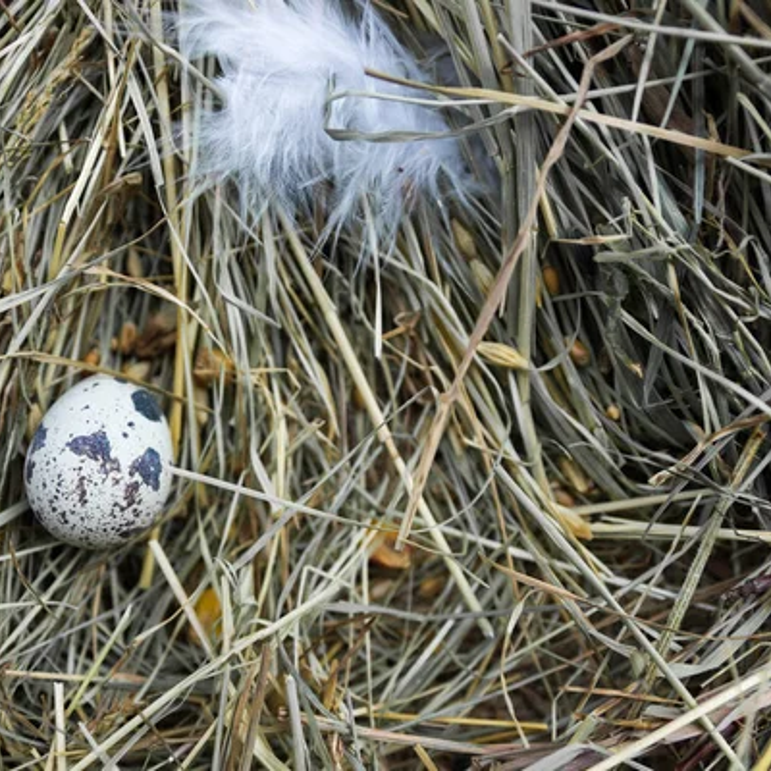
The true width of the speckled egg at <101, 463> is 2.7 centimetres.
